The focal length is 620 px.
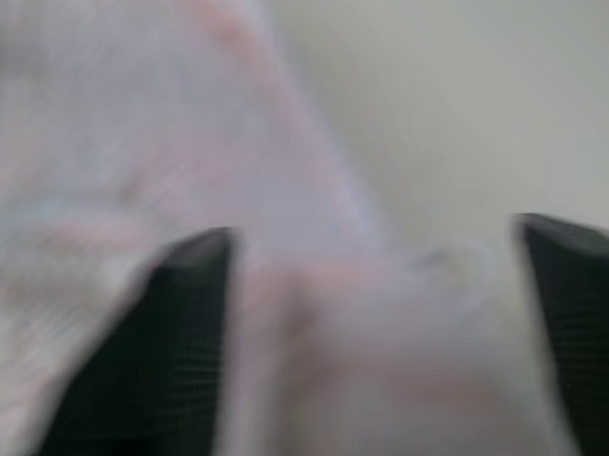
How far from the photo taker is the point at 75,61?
21.5 centimetres

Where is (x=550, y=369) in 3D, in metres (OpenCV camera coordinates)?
(0.038, 0.022, 0.094)

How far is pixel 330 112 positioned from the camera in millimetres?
223

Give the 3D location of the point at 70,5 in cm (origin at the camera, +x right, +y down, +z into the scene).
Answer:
(-9.0, -8.6, 23.5)

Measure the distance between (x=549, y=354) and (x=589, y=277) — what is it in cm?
1.9

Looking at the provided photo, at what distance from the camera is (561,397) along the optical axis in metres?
0.089

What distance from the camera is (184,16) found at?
24.2 centimetres

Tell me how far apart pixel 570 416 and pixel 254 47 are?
19.0 cm

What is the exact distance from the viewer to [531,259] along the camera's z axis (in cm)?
10.2

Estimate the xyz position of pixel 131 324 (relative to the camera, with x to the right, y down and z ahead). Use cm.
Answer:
(-2.0, 1.1, 7.4)

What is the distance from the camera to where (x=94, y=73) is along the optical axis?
0.696 ft

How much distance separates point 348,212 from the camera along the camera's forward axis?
18.3 cm

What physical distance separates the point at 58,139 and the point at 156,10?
0.267 ft

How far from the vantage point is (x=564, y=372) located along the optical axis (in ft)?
0.287

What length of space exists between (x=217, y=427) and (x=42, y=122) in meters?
0.142

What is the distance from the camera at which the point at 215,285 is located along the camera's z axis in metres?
0.089
